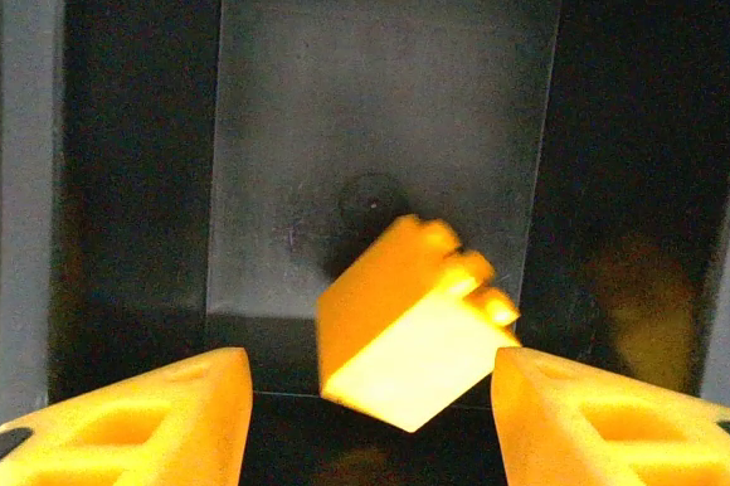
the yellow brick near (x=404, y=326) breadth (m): 0.05
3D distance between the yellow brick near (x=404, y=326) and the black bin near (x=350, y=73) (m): 0.07
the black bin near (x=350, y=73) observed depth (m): 0.14
